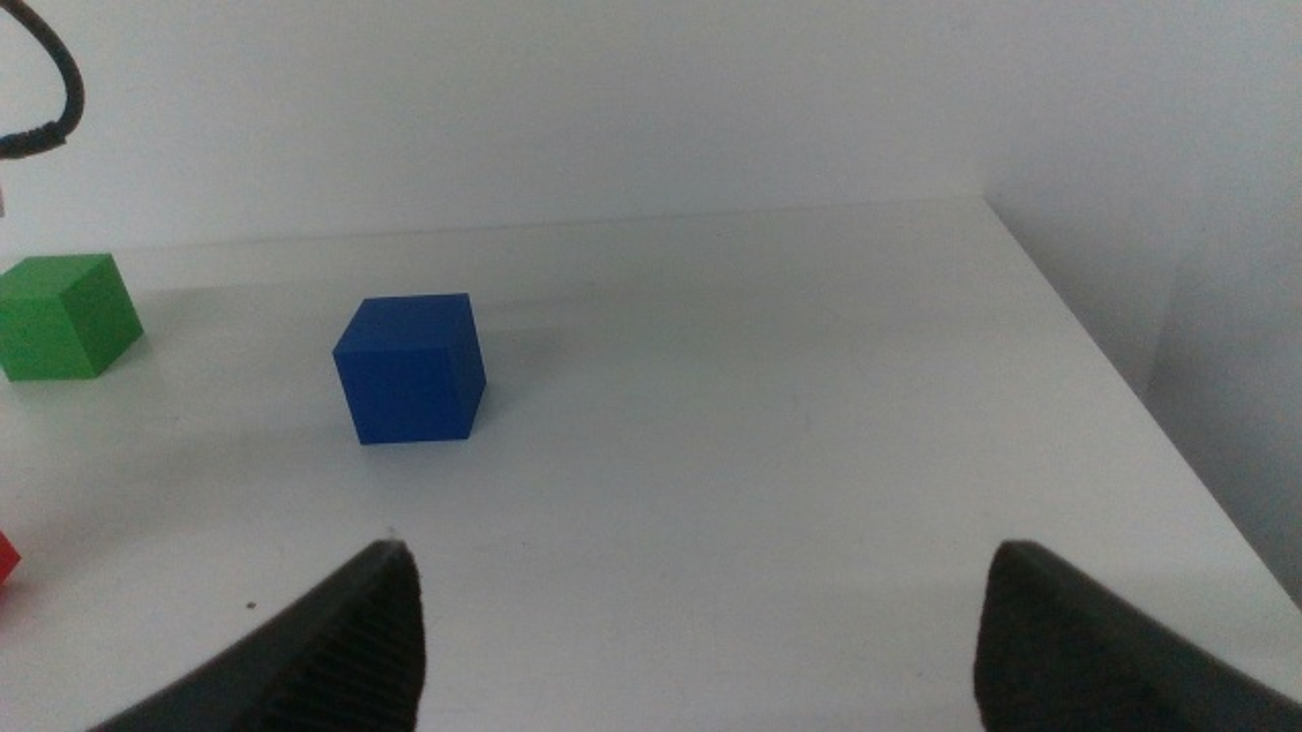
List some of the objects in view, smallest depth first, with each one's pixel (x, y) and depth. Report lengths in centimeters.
blue cube: [409, 369], 40.4 cm
green cube: [62, 318], 48.0 cm

